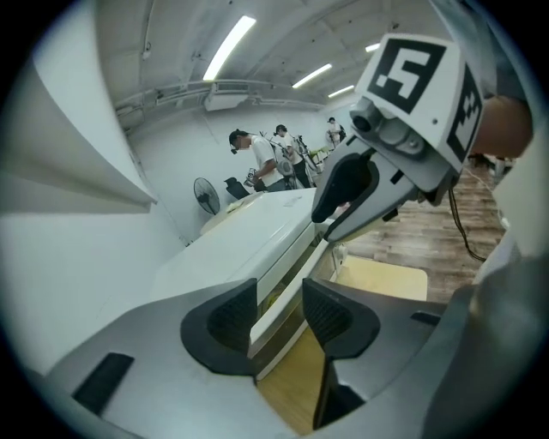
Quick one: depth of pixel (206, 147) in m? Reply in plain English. From the lens, pixel (206, 147) is about 2.43 m away.
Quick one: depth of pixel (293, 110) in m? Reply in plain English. From the lens, pixel (293, 110) is about 3.92 m away.
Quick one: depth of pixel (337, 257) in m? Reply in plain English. From the lens, pixel (337, 257) is about 0.32 m away.
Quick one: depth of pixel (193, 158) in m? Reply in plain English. From the lens, pixel (193, 158) is about 2.29 m away.
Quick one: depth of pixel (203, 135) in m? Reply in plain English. From the lens, pixel (203, 135) is about 2.36 m away.
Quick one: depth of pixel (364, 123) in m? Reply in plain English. From the lens, pixel (364, 123) is about 0.08 m away.
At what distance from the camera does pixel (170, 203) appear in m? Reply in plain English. From where the picture was taken, pixel (170, 203) is about 2.09 m away.
